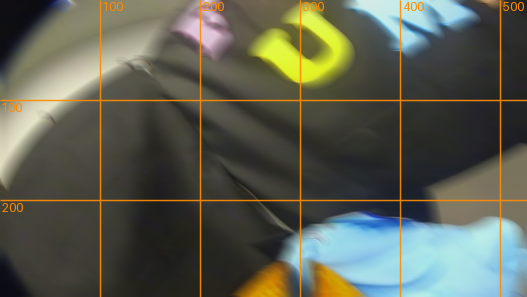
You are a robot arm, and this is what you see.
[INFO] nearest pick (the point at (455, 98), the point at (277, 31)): The point at (455, 98)
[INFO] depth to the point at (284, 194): 91.9 cm
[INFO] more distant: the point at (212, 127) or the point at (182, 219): The point at (212, 127)
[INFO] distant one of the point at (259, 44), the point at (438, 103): The point at (259, 44)
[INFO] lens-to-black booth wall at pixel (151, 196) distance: 77.1 cm
